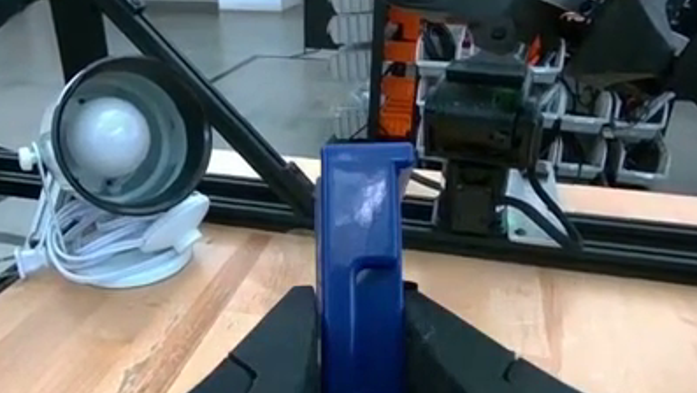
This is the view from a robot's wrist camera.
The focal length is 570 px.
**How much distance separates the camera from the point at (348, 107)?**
Roughly 262.9cm

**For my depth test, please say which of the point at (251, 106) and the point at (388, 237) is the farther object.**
The point at (251, 106)

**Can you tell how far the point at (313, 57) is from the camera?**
Roughly 425.4cm

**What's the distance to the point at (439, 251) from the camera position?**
Roughly 51.0cm

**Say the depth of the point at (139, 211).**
Roughly 38.7cm

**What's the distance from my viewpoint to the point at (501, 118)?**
Roughly 44.6cm

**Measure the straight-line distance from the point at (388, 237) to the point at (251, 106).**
Roughly 319.3cm

